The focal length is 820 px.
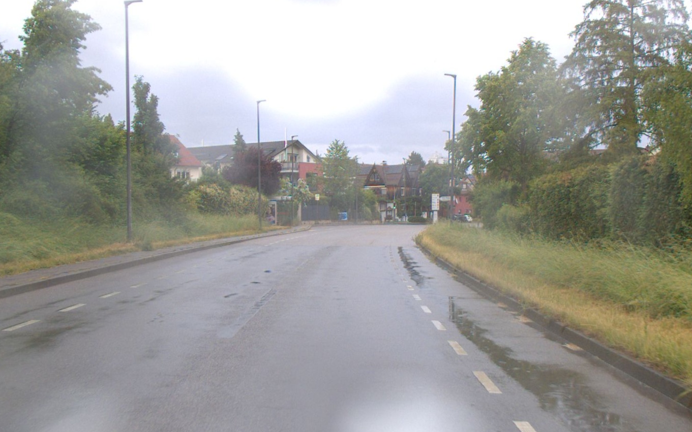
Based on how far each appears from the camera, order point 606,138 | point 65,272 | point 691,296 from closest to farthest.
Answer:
point 691,296 < point 65,272 < point 606,138

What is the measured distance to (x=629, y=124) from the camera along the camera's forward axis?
32306 millimetres

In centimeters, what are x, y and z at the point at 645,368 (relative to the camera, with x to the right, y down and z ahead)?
(286, 139, 783)

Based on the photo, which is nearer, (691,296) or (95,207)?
(691,296)

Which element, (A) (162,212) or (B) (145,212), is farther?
(A) (162,212)

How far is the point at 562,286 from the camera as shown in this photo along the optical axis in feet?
46.0

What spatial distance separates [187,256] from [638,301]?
18076 millimetres

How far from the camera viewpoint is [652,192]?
2116 centimetres

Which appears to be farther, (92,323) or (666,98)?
(666,98)

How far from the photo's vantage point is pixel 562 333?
1064cm

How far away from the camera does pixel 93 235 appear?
2515 cm

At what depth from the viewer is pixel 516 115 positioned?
51051 mm

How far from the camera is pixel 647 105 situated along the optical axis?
54.8 feet

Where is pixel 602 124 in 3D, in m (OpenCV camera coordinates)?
(10.26, -3.48, 32.71)

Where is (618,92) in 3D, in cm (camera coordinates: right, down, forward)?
(1078, -466, 3241)

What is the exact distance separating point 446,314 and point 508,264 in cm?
649

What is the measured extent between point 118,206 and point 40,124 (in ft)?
16.8

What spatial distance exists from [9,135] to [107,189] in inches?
236

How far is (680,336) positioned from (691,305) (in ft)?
4.39

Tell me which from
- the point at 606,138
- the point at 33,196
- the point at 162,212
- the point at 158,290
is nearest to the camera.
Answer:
the point at 158,290

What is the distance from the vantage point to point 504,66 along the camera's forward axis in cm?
5283

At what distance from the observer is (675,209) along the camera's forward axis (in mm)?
19455

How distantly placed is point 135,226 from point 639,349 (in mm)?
27581
